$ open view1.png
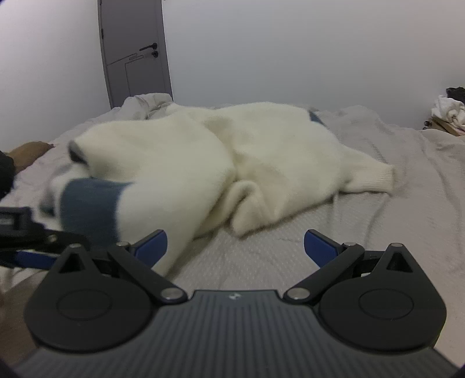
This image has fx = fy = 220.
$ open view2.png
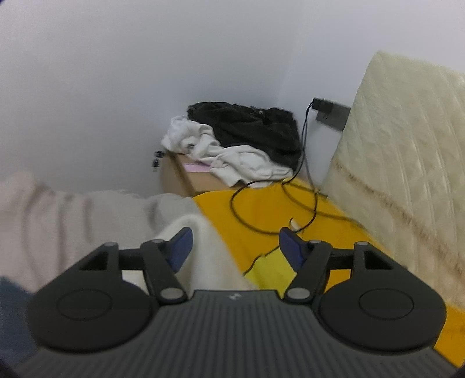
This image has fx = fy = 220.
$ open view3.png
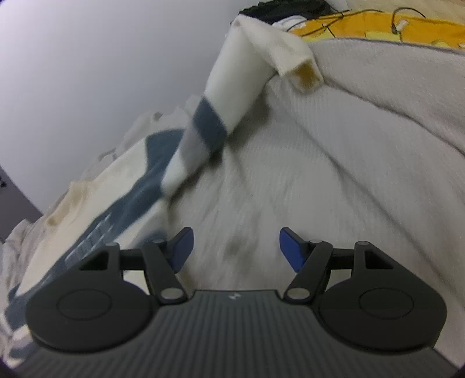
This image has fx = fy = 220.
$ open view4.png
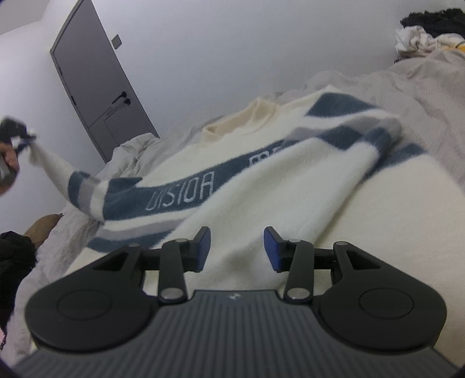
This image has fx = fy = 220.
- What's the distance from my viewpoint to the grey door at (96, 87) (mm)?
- 1433 mm
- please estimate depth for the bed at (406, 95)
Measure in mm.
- 277 mm
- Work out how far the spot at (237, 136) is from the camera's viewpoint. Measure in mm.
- 407 mm
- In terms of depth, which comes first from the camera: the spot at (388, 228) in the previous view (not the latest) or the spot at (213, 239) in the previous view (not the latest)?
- the spot at (388, 228) in the previous view (not the latest)
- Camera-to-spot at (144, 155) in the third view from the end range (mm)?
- 734 mm
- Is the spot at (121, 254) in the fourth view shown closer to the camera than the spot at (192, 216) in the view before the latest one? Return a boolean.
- true
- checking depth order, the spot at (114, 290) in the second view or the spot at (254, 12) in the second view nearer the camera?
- the spot at (114, 290) in the second view
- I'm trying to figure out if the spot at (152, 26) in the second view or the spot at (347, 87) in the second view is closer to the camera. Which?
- the spot at (152, 26) in the second view
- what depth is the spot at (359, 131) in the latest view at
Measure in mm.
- 232 mm
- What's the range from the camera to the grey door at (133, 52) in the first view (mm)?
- 1508 mm
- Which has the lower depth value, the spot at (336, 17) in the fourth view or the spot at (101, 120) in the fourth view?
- the spot at (336, 17) in the fourth view
